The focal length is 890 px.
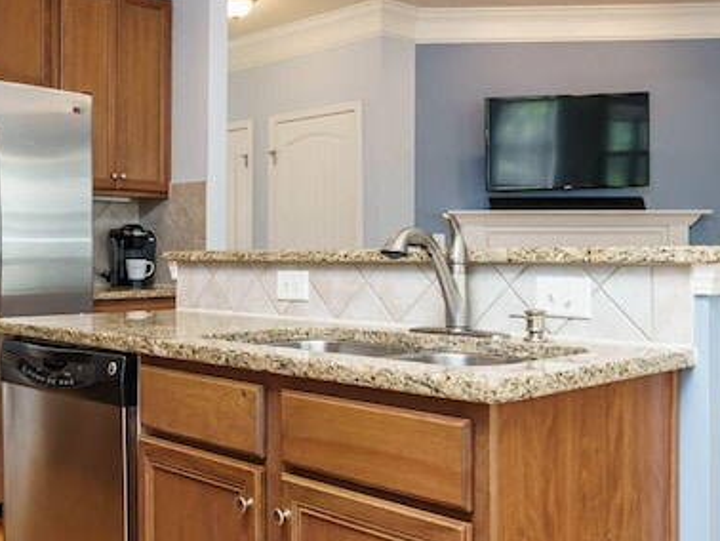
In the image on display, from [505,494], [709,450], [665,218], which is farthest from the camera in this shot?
[665,218]

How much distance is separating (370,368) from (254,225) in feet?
17.2

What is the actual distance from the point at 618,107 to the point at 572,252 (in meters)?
4.48

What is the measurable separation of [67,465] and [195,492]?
443mm

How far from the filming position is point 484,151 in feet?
20.1

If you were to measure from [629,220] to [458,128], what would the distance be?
1.27m

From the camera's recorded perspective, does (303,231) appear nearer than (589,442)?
No

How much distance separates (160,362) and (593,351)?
85cm

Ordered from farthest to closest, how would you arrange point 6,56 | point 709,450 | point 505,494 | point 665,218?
point 665,218
point 6,56
point 709,450
point 505,494

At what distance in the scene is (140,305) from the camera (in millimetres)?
4014

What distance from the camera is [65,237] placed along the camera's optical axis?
11.8 ft

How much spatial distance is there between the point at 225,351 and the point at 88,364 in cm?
47

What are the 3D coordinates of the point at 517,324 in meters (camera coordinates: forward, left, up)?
(1.89, -0.33, -0.11)

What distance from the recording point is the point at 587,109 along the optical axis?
599 cm

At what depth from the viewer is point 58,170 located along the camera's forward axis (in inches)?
140

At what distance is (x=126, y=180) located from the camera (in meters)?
4.31

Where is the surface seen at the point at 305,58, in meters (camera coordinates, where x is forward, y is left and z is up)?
(6.22, 0.38, 1.48)

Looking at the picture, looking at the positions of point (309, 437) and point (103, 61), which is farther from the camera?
point (103, 61)

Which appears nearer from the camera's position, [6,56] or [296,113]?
[6,56]

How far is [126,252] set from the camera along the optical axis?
14.7 ft

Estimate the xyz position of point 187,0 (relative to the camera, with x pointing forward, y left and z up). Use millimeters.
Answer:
(4442, 869, 1356)

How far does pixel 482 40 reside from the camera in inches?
242

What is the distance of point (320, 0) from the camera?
5680mm
